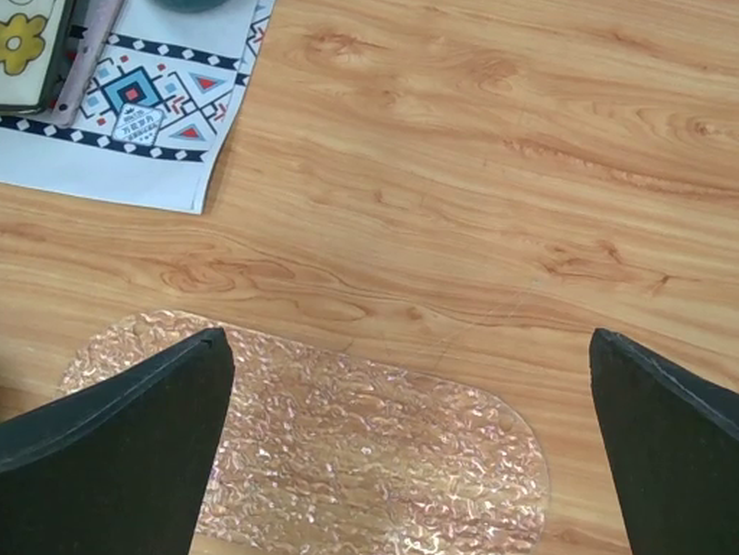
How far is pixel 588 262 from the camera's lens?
404 mm

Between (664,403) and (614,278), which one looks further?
(614,278)

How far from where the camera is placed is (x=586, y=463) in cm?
36.8

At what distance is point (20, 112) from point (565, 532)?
1.393 feet

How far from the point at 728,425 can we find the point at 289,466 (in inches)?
12.30

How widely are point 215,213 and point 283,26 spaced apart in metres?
0.15

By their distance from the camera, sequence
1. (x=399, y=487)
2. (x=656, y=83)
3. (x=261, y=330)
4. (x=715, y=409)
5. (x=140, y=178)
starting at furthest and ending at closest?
(x=656, y=83) → (x=140, y=178) → (x=261, y=330) → (x=399, y=487) → (x=715, y=409)

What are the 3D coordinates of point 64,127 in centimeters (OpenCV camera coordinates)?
(-20.2, -10.0, 42.5)

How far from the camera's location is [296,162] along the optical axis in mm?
422

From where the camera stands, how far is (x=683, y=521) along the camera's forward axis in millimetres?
95

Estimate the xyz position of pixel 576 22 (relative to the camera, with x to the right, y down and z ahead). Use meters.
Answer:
(0.158, -0.194, 0.458)

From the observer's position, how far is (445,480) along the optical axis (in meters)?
0.36

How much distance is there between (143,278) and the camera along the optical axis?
1.307 ft

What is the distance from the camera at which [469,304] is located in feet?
1.30

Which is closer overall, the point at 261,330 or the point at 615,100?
the point at 261,330

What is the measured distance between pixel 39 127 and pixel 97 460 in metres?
0.40

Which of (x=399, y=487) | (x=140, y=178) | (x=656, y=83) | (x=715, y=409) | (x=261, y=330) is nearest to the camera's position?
(x=715, y=409)

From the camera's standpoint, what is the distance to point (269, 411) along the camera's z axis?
375 mm

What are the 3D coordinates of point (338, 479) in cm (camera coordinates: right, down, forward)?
(-1.7, 11.7, 36.4)

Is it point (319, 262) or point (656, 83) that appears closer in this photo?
point (319, 262)

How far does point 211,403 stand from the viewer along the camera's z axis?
5.32 inches

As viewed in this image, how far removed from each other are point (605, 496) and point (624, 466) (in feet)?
0.89

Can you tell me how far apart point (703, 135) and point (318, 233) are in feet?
0.94
